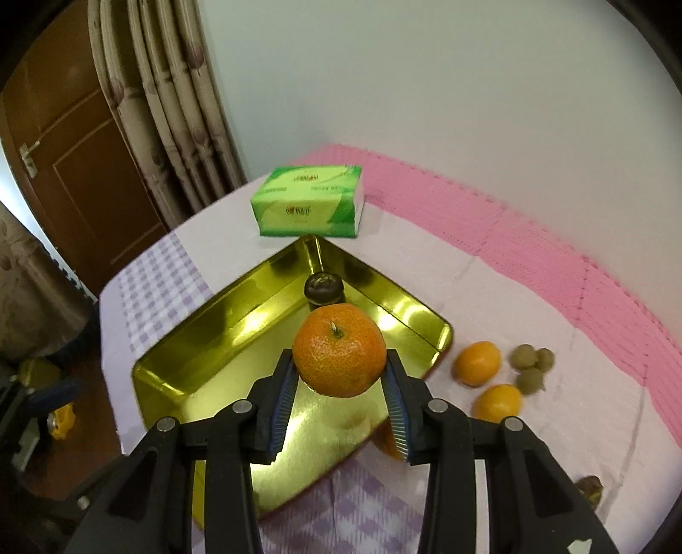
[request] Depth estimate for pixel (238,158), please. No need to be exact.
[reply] Around 1015 mm.
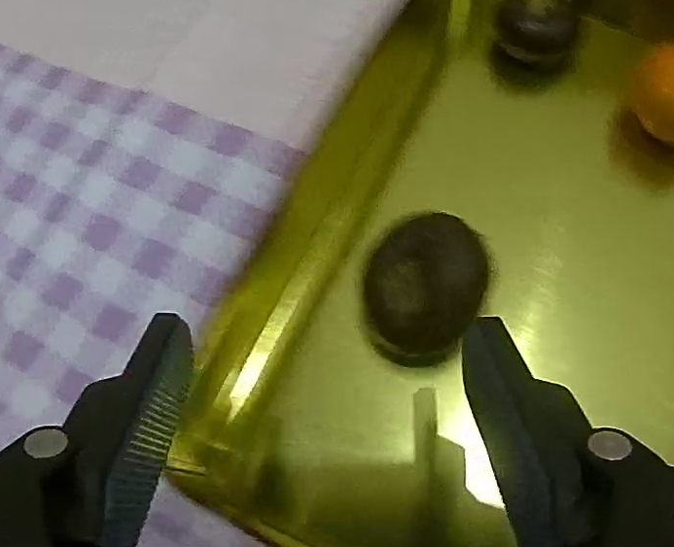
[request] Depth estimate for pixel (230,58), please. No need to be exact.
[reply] Around 236 mm.
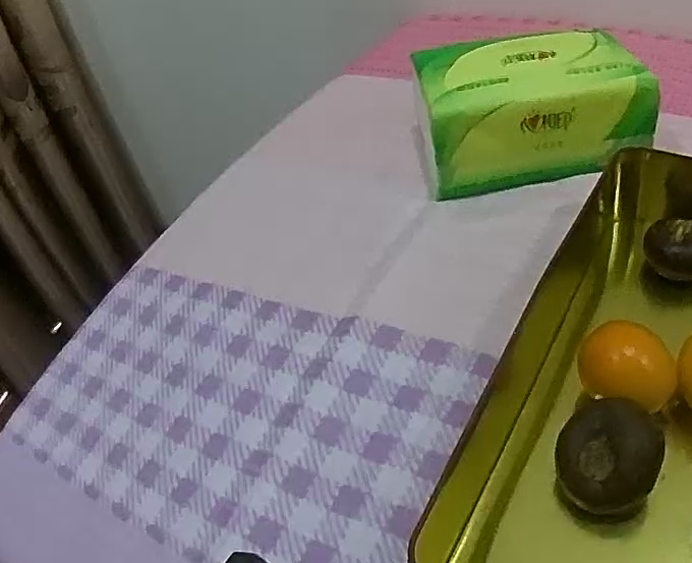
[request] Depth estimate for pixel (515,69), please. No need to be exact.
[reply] Around 338 mm.
